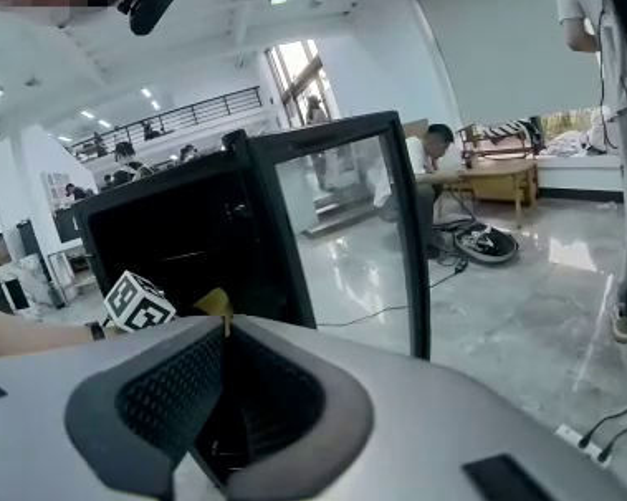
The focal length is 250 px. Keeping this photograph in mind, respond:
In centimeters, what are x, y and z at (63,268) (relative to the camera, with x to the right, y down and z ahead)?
(-330.3, 46.3, 235.7)

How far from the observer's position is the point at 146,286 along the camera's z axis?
0.323m

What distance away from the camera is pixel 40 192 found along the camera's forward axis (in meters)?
2.017

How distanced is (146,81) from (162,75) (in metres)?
0.243

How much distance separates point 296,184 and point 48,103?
12.633 feet

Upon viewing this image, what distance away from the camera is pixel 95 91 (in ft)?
6.112

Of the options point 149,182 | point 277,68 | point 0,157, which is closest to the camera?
point 149,182

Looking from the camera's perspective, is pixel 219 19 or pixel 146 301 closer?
pixel 146 301

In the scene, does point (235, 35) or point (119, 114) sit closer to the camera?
point (235, 35)

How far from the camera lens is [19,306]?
6.060 ft

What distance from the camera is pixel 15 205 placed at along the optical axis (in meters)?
1.984

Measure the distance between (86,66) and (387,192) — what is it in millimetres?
3178

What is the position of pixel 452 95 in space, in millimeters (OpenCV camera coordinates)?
(1825, -1745, 2678)

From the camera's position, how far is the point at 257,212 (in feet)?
1.139

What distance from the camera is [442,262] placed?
6.511 ft

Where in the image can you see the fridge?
(184, 235)

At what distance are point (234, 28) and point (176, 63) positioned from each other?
89.0 cm

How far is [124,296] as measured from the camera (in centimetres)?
29.2
